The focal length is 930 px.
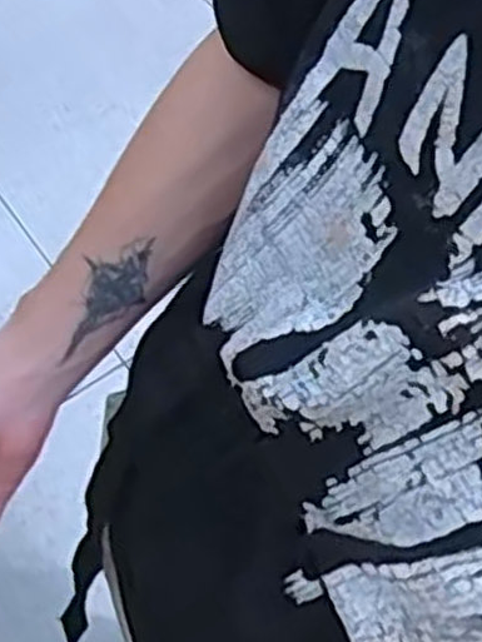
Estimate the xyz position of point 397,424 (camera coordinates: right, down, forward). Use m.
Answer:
(0.045, 0.029, 0.287)

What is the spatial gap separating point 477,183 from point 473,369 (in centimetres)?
4.8

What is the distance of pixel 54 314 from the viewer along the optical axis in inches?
18.45

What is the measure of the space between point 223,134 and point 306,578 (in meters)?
0.192

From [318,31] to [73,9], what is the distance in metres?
1.446

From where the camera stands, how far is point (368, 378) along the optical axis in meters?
0.278

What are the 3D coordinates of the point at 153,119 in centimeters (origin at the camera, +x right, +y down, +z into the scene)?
(-4.2, -9.8, 44.2)

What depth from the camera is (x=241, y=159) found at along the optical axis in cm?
43.0

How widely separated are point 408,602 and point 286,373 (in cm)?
7.3

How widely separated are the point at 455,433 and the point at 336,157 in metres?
0.090

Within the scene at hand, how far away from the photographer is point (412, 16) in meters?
0.248

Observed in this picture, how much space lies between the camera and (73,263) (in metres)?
0.461

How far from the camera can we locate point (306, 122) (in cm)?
29.7

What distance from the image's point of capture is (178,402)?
41.6cm

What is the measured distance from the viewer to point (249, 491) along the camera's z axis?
352 mm

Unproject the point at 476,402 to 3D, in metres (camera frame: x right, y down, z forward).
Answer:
(0.062, 0.020, 0.260)

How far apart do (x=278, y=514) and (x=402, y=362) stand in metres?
0.095

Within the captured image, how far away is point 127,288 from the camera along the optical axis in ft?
1.515
